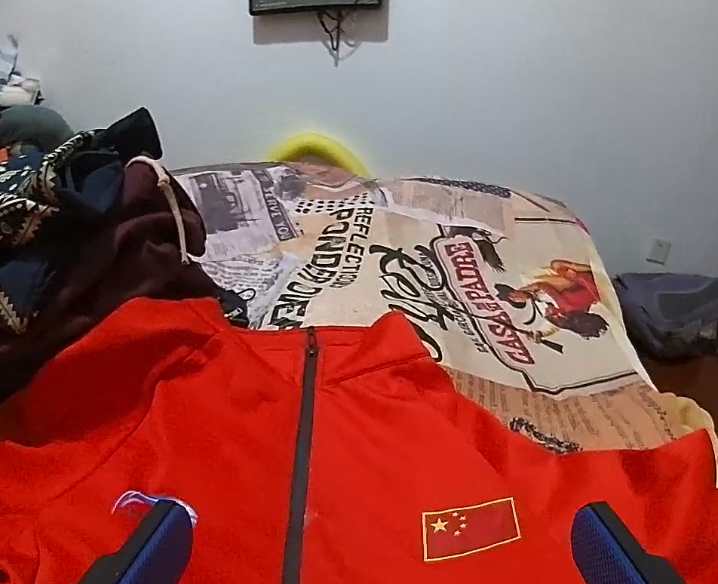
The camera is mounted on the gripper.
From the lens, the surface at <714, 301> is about 1.19 m away.
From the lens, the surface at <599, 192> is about 1.40 m away.
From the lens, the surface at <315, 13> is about 1.24 m away.
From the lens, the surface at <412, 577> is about 0.22 m away.
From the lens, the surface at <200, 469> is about 0.29 m away.
